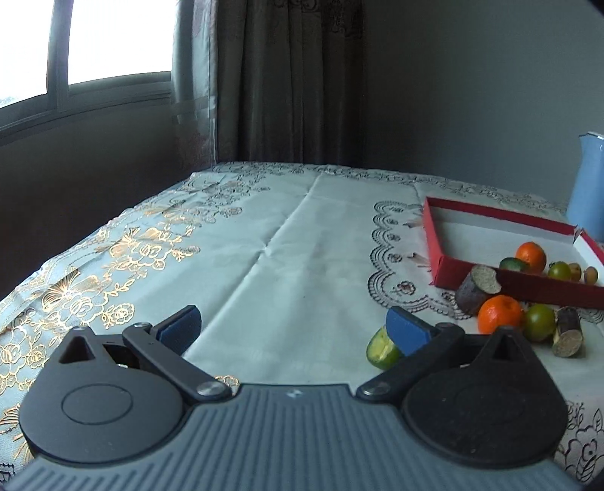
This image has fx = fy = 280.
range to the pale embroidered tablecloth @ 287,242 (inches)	13.1
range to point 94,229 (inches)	26.5
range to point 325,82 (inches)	42.5
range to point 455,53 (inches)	34.4
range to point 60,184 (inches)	22.1
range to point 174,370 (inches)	2.7
